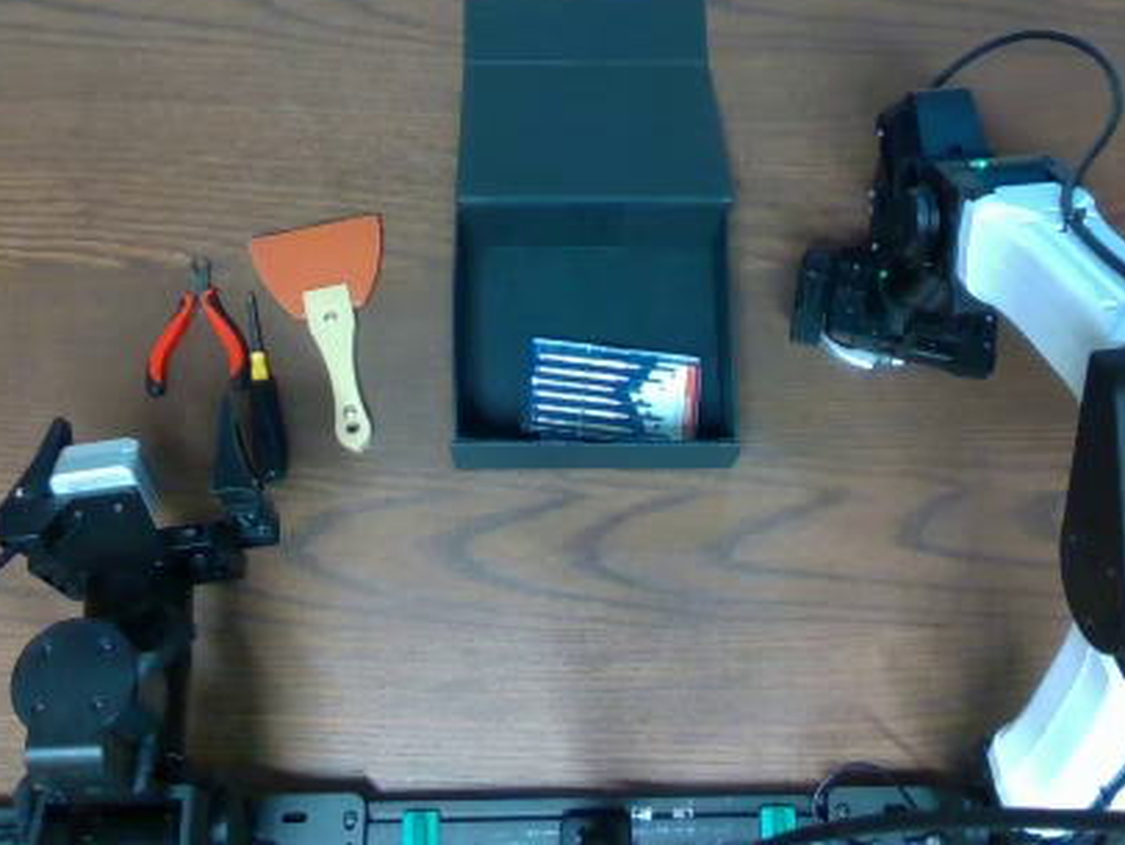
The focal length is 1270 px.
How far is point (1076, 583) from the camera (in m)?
0.540
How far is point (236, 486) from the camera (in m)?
0.691
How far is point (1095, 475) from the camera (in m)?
0.512
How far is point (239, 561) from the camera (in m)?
0.727
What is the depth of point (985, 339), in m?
0.876
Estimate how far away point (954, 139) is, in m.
0.759
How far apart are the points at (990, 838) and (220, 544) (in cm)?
45.6
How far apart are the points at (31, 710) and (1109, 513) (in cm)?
47.3
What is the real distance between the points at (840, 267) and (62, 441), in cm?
51.0
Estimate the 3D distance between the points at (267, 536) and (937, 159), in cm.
45.4
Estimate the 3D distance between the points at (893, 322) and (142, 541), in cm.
48.5
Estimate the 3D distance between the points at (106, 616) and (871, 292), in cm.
51.7
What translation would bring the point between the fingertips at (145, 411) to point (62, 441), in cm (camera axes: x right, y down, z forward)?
-4.5, 1.7, -1.2
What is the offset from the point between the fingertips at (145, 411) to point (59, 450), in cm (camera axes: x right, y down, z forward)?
-4.4, 2.2, -1.7
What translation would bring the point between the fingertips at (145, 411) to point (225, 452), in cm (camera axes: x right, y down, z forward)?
5.9, 2.1, -4.1
